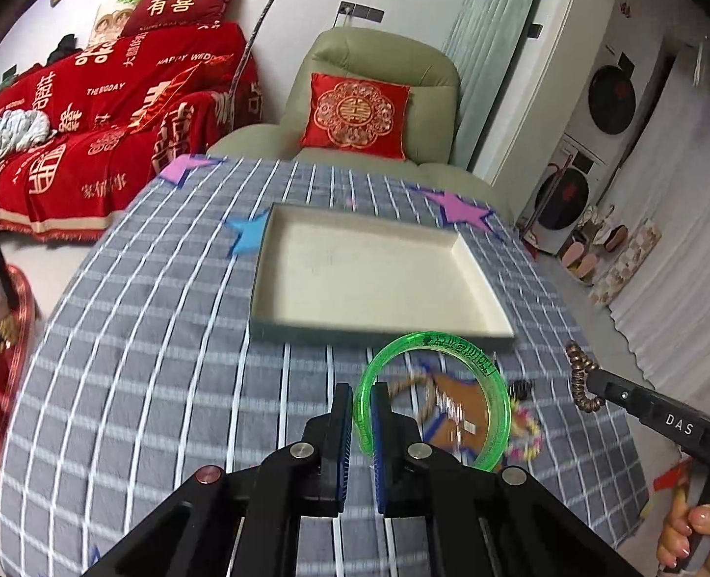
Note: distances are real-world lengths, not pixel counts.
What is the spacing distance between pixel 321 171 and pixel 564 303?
542mm

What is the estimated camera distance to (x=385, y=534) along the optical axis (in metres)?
0.166

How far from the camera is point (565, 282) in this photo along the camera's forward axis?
5.953 ft

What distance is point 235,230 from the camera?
0.385 meters

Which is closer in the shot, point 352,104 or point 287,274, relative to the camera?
point 287,274

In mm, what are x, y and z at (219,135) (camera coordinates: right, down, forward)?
(-477, -547, 894)

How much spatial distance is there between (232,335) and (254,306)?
36 millimetres

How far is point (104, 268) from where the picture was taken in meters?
0.277

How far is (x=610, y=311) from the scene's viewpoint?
170.2 cm

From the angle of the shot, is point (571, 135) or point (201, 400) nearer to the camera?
point (201, 400)

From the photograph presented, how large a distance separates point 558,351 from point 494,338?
0.162m

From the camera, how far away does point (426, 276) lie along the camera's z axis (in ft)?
1.313

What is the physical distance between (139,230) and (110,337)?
0.611ft

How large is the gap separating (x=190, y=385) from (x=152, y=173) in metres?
1.000

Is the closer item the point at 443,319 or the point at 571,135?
the point at 443,319

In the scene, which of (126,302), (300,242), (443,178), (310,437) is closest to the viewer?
(310,437)

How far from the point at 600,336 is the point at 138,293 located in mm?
2218

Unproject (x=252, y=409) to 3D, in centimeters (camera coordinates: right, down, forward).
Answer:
(-8.3, 9.5, 21.9)

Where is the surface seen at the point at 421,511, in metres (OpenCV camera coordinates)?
(0.016, 0.054, 0.058)

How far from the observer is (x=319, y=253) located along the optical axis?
0.380 meters

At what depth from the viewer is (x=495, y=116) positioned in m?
1.207

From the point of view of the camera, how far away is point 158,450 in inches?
6.71

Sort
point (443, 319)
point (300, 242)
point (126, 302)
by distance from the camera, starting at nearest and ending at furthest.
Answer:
point (126, 302) < point (443, 319) < point (300, 242)
